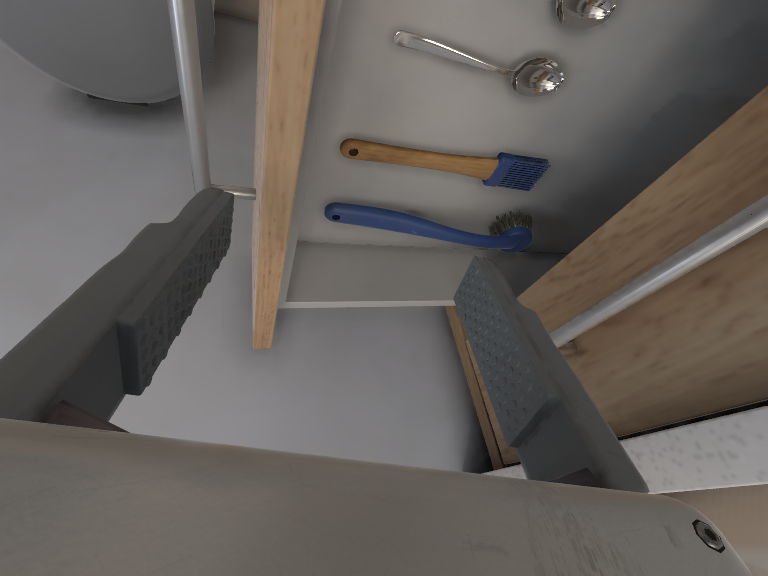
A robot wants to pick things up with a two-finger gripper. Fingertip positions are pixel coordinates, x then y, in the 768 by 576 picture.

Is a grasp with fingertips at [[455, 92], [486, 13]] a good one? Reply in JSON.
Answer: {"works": true}

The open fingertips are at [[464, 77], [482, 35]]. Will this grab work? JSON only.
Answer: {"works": true}

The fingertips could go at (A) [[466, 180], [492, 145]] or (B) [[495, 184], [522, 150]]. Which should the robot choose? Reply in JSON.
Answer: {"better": "A", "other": "off_balance"}

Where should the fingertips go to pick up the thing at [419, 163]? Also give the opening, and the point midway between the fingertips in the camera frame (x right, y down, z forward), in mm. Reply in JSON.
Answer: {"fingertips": [[440, 175], [459, 141]], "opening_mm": 39, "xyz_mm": [61, -120, 346]}

